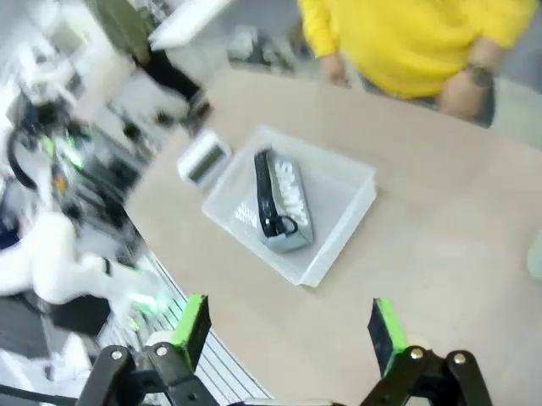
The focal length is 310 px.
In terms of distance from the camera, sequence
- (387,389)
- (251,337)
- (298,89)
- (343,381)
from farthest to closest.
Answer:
1. (298,89)
2. (251,337)
3. (343,381)
4. (387,389)

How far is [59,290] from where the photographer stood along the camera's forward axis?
2.030ft

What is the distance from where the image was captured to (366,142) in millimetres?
564

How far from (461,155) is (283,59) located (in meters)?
2.076

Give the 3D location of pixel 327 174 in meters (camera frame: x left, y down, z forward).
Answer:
(-0.107, -0.067, 0.572)

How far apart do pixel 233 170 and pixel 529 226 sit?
1.832 ft

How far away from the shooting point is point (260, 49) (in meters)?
1.903

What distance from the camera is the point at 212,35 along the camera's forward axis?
2.821 metres

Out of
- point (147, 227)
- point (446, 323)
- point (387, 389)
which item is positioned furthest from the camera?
point (147, 227)

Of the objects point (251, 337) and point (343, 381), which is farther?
point (251, 337)

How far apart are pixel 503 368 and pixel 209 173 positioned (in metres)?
0.736

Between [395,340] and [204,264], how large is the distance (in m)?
0.592

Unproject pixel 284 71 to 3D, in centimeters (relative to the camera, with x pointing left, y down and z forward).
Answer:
(-9.9, -108.4, 221.5)

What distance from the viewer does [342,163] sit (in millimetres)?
487

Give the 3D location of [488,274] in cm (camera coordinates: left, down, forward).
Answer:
(-31.3, 9.4, 35.4)

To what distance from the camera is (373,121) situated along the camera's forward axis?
57.4cm

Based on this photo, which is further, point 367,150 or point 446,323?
point 367,150

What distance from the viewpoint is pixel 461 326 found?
1.138ft

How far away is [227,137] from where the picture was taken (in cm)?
80.3

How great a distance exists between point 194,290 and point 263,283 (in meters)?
0.181

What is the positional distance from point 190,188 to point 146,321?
44.2 cm

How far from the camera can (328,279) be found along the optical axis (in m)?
0.492

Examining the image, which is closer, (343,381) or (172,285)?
(343,381)
